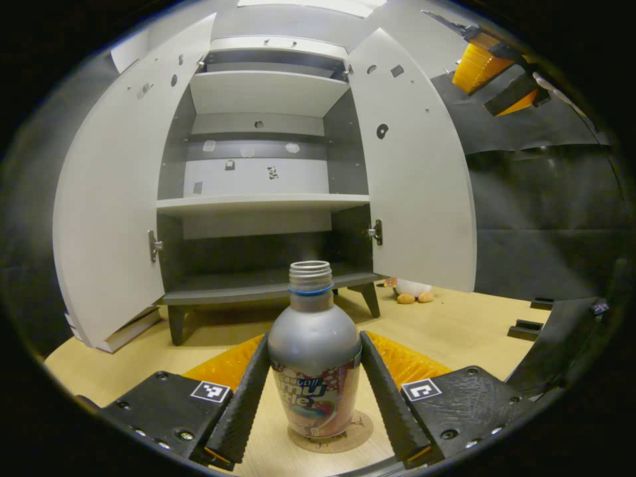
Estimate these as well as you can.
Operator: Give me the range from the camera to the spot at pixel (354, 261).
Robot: 54.5 centimeters
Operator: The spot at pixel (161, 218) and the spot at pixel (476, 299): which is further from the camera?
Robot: the spot at pixel (476, 299)
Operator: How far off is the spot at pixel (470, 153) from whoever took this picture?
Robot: 78.3 centimeters
